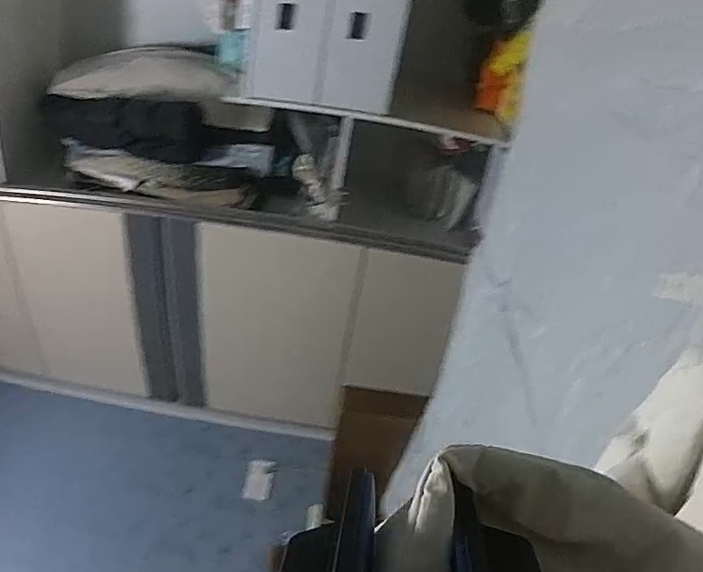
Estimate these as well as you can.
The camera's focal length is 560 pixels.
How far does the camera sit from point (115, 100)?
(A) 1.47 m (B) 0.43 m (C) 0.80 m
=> A
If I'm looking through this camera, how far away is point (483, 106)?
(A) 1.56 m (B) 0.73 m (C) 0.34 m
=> A
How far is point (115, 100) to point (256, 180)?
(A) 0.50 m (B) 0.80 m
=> A
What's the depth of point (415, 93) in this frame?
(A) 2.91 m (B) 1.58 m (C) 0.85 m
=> B
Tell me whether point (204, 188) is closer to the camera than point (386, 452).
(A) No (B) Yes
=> A
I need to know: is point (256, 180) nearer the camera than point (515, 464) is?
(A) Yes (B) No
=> B
